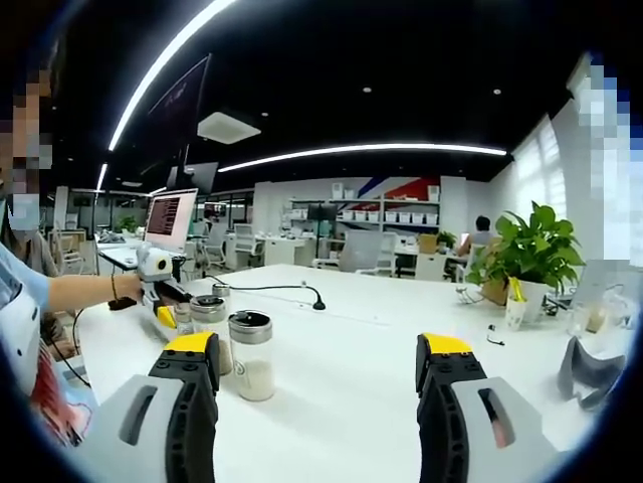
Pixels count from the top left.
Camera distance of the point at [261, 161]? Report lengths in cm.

Around 440.4 cm.

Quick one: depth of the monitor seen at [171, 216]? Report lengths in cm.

Depth: 70.5 cm.

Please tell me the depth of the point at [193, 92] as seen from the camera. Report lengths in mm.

It's about 500 mm away.

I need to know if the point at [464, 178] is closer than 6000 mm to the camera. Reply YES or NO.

YES

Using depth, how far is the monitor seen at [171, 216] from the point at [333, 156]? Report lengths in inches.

Somewhere around 184.2 in.

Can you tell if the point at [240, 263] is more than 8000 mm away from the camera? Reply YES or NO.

NO

